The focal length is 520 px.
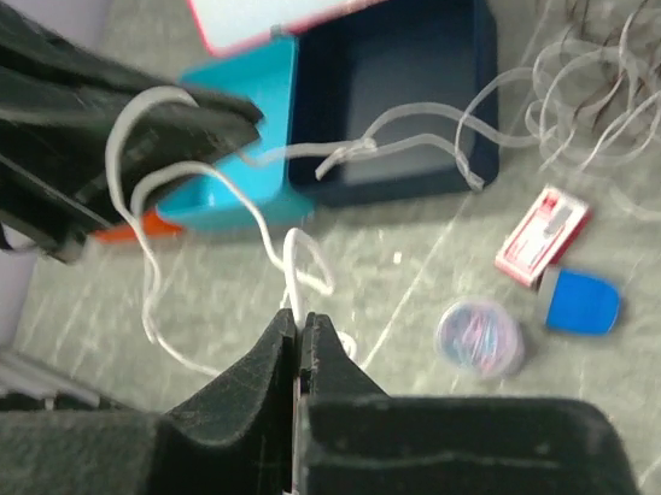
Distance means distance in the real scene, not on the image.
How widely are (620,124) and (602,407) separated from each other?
0.704 feet

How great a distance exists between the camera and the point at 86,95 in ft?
0.623

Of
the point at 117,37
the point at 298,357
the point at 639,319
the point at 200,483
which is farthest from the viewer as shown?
the point at 117,37

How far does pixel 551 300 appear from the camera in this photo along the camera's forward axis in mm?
381

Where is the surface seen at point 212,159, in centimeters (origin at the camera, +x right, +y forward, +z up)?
(-4.8, 21.4, 3.6)

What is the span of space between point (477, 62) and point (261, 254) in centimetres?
28.9

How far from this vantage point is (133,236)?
2.258 ft

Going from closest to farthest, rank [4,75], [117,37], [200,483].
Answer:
[200,483] → [4,75] → [117,37]

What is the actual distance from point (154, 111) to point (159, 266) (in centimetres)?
48.6

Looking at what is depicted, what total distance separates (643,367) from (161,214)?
481 millimetres

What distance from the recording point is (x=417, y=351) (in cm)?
45.0

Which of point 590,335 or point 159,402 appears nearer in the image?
point 590,335

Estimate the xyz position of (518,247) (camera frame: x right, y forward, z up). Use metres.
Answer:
(0.146, 0.409, 0.000)

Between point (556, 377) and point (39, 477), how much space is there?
411 mm

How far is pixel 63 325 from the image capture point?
739 mm

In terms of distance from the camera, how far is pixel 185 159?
0.702 feet

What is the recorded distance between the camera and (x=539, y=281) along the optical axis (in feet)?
1.329

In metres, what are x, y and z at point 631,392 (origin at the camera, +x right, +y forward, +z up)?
(0.209, 0.361, -0.101)

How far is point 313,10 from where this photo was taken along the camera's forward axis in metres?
0.564

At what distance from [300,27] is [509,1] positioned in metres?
0.222

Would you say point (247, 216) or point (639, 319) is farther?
point (247, 216)

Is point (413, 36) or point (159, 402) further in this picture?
point (159, 402)

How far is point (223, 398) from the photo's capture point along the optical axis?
8.2 cm
